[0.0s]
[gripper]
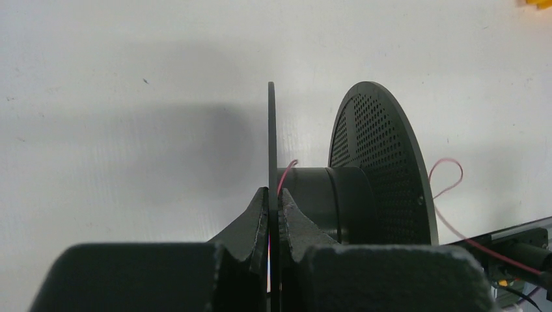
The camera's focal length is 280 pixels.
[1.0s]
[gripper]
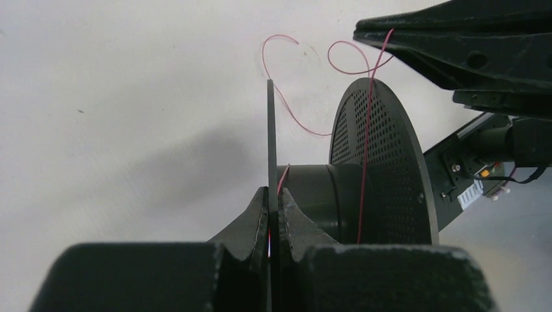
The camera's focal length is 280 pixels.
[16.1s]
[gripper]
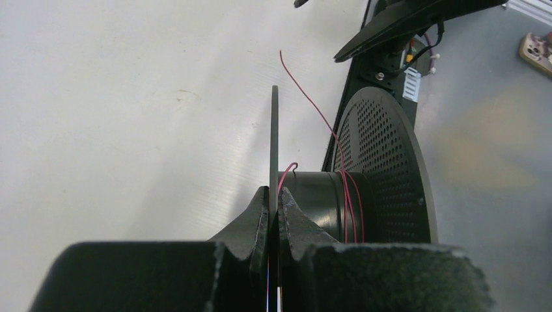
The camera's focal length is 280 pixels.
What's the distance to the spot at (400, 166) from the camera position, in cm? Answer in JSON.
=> {"answer_cm": 14.3}
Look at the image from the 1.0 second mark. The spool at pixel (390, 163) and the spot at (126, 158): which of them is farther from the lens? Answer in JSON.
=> {"answer": "spot at (126, 158)"}
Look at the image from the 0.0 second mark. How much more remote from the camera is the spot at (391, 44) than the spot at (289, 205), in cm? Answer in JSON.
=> {"answer_cm": 28.7}
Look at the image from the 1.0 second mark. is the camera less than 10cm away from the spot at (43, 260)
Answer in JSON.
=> {"answer": false}
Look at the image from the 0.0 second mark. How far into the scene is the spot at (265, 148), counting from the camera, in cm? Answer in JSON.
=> {"answer_cm": 35.1}
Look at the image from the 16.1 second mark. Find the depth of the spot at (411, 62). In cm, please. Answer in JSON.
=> {"answer_cm": 51.3}
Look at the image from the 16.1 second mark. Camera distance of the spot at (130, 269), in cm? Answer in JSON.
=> {"answer_cm": 3.1}
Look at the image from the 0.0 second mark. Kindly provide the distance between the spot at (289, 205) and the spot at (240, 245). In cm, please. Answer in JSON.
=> {"answer_cm": 4.2}
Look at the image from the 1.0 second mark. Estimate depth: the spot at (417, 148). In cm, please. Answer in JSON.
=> {"answer_cm": 13.4}
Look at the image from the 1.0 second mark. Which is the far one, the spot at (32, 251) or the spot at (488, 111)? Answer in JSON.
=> {"answer": "spot at (32, 251)"}
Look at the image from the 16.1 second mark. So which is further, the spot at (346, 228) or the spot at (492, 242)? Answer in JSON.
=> {"answer": "spot at (492, 242)"}
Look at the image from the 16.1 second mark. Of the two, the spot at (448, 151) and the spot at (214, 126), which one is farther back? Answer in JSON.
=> {"answer": "spot at (448, 151)"}
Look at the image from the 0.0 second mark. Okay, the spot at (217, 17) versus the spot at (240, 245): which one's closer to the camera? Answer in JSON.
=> {"answer": "spot at (240, 245)"}
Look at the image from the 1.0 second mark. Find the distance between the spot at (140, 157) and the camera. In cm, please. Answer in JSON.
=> {"answer_cm": 34.1}
